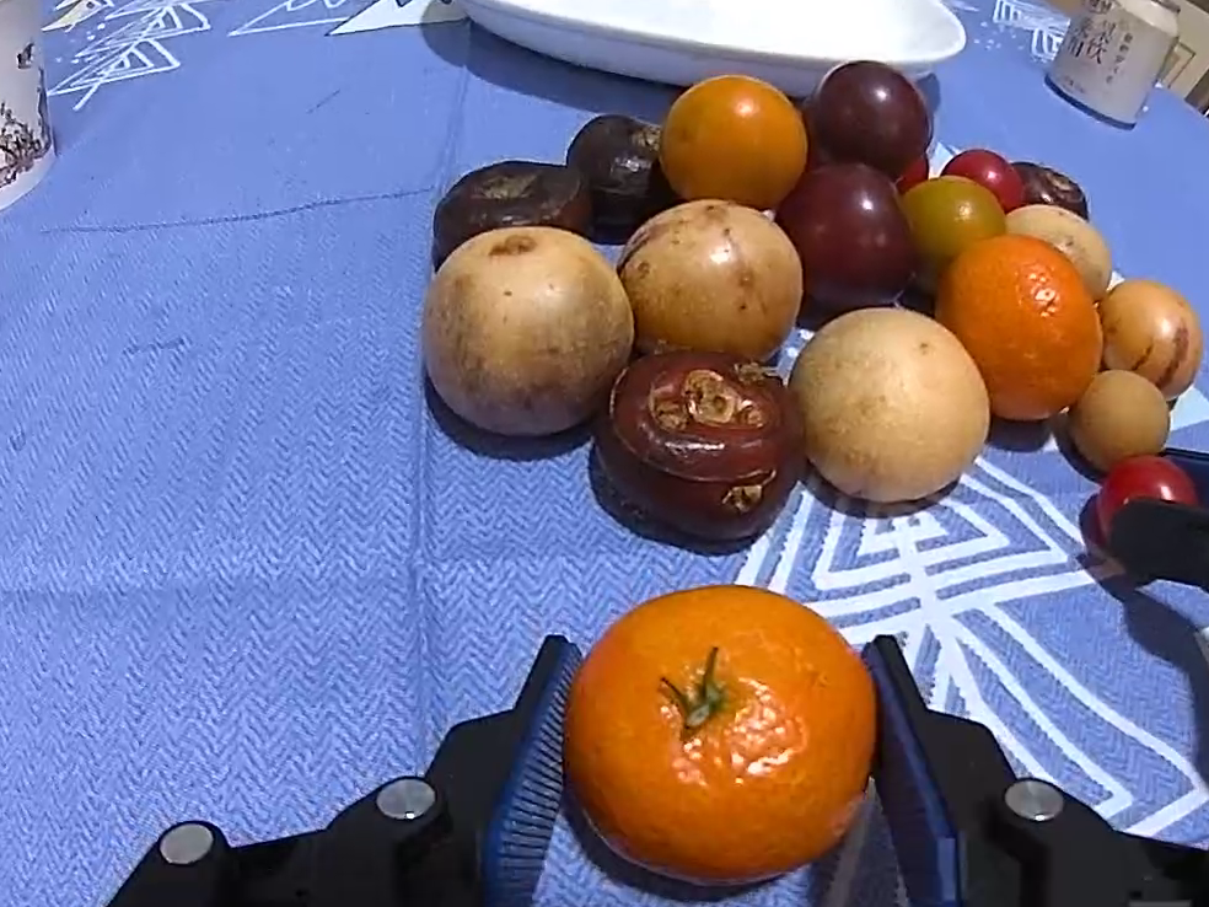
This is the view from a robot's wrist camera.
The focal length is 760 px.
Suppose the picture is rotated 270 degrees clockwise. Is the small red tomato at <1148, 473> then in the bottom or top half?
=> Top
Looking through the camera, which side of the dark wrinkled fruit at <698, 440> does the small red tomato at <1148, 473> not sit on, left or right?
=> Left
